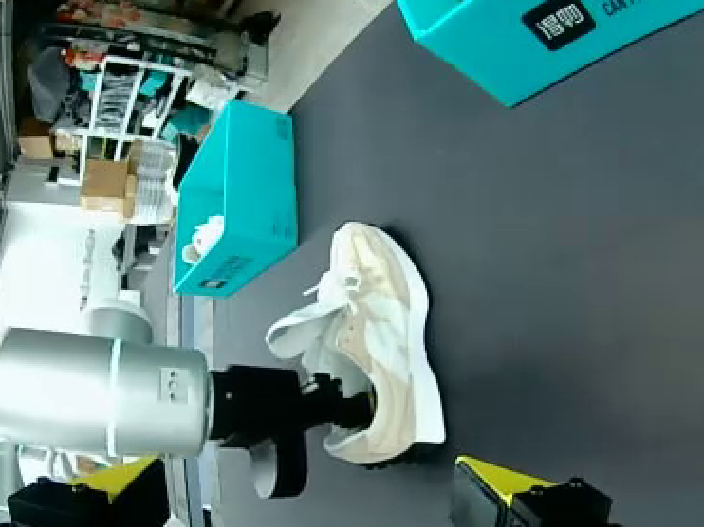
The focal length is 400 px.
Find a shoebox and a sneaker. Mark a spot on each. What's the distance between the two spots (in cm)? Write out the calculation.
Shoebox: at (240, 182), depth ~ 64.7 cm
Sneaker: at (357, 334), depth ~ 39.3 cm
Difference across the image ~ 30.0 cm
Depth difference = 64.7 - 39.3 = 25.4 cm
Distance = sqrt(difference across the image**2 + depth difference**2) = sqrt(30.0**2 + 25.4**2) = 39.3 cm
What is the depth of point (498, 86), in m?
0.302
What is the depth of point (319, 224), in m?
0.632
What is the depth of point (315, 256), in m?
0.639
